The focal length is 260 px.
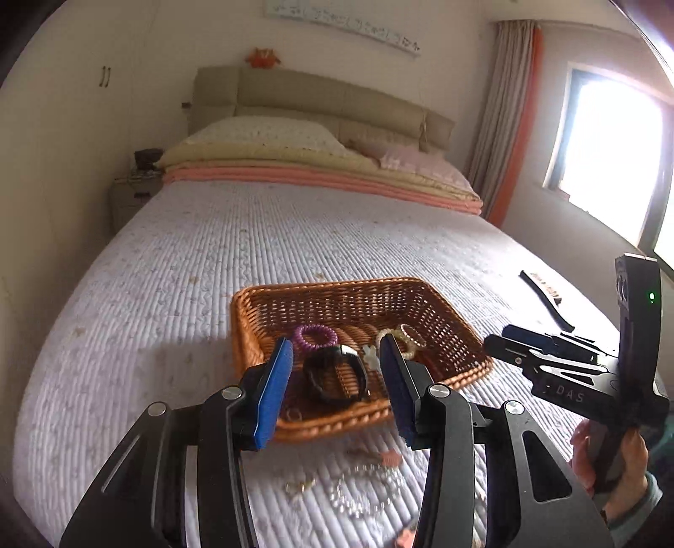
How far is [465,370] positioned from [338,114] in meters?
1.641

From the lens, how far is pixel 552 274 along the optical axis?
904 millimetres

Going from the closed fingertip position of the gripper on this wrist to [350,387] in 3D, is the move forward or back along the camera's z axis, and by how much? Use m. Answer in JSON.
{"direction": "forward", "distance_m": 0.122}

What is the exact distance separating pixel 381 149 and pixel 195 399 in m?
1.315

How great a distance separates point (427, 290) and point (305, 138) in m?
0.949

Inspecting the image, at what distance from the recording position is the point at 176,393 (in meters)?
0.219

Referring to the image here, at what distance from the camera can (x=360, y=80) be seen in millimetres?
1438

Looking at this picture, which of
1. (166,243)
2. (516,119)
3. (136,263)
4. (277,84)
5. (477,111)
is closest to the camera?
(136,263)

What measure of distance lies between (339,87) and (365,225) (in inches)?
47.94

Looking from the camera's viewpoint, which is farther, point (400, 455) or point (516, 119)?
point (516, 119)

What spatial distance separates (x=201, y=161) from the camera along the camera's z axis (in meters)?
0.870

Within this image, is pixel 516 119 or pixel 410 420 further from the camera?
pixel 516 119

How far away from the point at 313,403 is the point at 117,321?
0.292 m

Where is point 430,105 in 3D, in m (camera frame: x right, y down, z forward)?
(0.755, -1.405, 1.652)

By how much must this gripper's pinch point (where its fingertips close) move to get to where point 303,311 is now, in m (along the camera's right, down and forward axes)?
(-0.042, 0.005, 0.199)

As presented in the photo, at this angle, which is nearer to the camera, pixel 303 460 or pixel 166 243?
pixel 303 460

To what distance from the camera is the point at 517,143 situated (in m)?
1.511

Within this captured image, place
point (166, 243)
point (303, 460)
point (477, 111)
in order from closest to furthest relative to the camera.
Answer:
point (303, 460) → point (166, 243) → point (477, 111)

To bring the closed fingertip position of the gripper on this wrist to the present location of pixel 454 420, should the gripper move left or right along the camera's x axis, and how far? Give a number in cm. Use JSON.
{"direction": "right", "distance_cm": 3.4}

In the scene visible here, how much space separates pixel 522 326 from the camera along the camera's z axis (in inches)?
18.50

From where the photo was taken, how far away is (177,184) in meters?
0.821

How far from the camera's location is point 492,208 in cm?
183.2

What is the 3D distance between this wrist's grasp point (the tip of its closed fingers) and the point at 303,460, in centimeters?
15.4

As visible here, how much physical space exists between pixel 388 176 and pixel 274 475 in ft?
4.068

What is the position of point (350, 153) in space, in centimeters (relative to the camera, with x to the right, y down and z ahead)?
(6.2, -57.6, 108.5)

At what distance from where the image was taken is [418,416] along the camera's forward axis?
2.64 inches

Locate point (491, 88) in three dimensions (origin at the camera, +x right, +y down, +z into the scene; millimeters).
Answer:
(1401, -1726, 1545)
